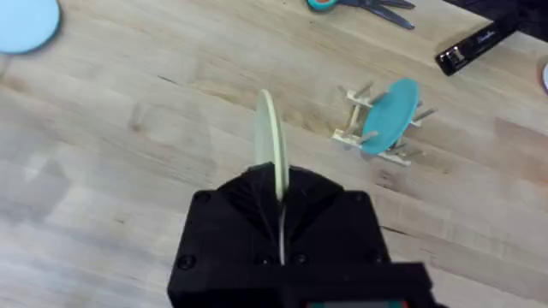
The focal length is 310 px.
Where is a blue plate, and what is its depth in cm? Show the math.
Pixel: (390, 115)
Endpoints: (367, 152), (412, 80)
Span in the image = sqrt((412 - 367)**2 + (152 - 80)**2) = 85 px
Actual span ~ 11.2 cm
Depth = focal length * actual span / span in the image = 310 * 11.2 / 85 = 40.8 cm
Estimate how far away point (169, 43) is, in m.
0.48
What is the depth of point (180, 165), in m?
0.45
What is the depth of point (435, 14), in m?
0.55
